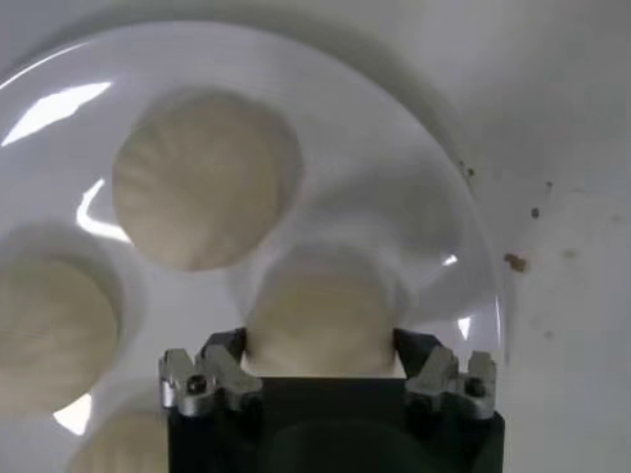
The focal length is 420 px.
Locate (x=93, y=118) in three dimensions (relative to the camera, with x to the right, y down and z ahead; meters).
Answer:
(-0.112, -0.059, 0.207)

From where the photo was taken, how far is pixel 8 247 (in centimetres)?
21.8

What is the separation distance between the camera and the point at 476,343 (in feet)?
0.75

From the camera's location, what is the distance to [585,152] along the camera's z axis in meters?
0.23

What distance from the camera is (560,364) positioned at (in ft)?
0.82

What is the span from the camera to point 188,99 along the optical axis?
0.21 meters

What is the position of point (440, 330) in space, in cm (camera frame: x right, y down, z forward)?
(6.8, 5.2, 23.2)

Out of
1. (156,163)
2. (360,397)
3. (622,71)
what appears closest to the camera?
(360,397)

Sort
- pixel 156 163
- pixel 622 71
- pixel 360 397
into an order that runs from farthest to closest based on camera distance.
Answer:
pixel 622 71 > pixel 156 163 > pixel 360 397

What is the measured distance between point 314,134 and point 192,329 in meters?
0.13

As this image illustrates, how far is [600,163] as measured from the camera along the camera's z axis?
0.769 ft

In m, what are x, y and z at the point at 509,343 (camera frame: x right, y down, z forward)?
(0.112, 0.062, 0.246)

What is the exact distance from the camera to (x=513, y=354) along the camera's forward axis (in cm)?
24.7

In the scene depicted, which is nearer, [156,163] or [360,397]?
[360,397]

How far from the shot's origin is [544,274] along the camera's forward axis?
0.792ft

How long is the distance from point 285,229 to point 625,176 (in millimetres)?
189

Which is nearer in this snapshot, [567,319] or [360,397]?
[360,397]

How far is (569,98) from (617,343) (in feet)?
0.47

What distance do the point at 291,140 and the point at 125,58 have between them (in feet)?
0.29

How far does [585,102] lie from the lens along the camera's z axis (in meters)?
0.23

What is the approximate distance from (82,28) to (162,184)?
0.10 m

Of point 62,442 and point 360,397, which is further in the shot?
point 62,442

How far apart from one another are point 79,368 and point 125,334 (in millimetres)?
28
